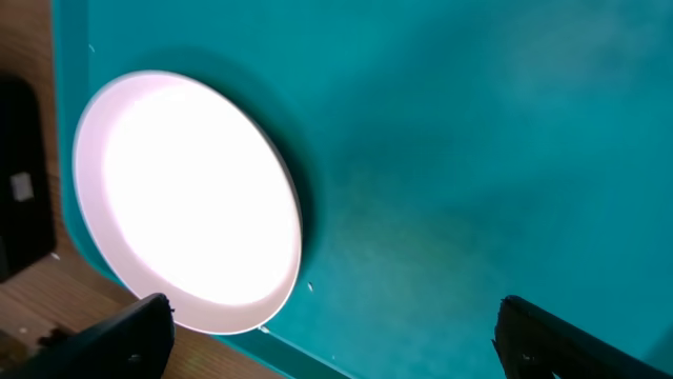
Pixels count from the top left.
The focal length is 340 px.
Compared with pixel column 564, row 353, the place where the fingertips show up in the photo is higher.
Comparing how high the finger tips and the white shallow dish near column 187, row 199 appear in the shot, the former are lower.
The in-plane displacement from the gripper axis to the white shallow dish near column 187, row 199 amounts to 0.11 metres to the left and 0.04 metres down.
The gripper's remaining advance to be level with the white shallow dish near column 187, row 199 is 0.15 metres.
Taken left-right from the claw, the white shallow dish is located 0.11 metres to the left.
